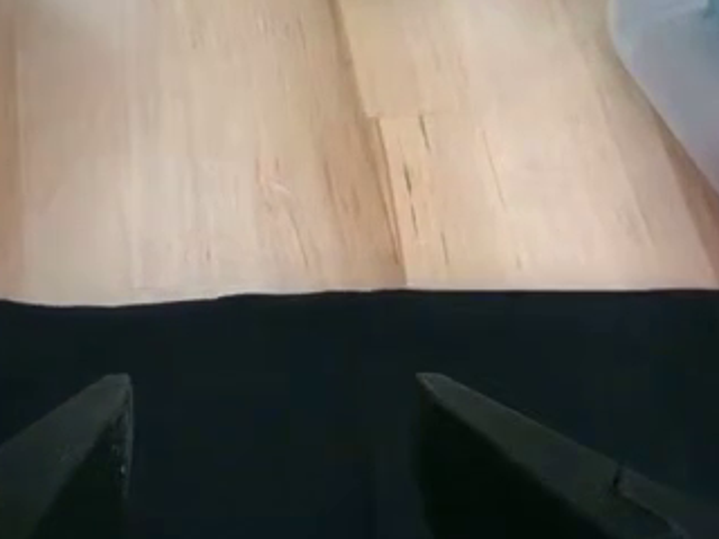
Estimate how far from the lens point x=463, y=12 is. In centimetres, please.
roughly 30.4 cm
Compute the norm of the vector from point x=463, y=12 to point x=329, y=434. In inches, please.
roughly 7.2 in
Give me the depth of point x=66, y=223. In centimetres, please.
roughly 22.7 cm
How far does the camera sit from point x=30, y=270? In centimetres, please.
roughly 21.8 cm
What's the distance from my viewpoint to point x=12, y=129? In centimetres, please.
roughly 23.6 cm
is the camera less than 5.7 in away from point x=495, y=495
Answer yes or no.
yes
